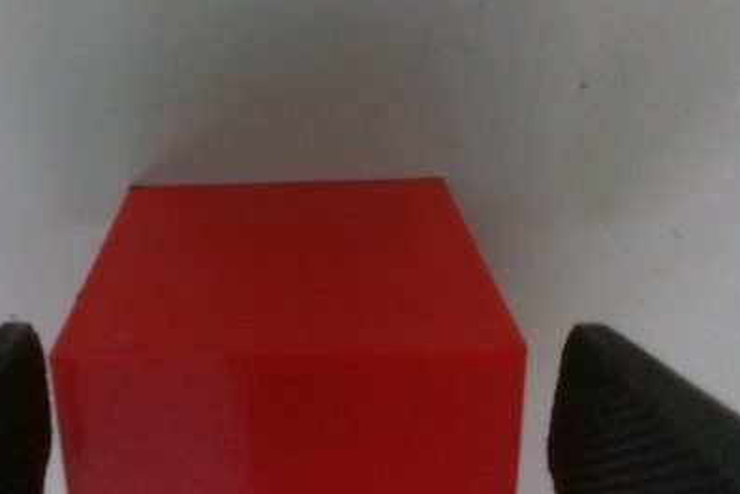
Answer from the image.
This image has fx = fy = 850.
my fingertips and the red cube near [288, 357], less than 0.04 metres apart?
Yep.
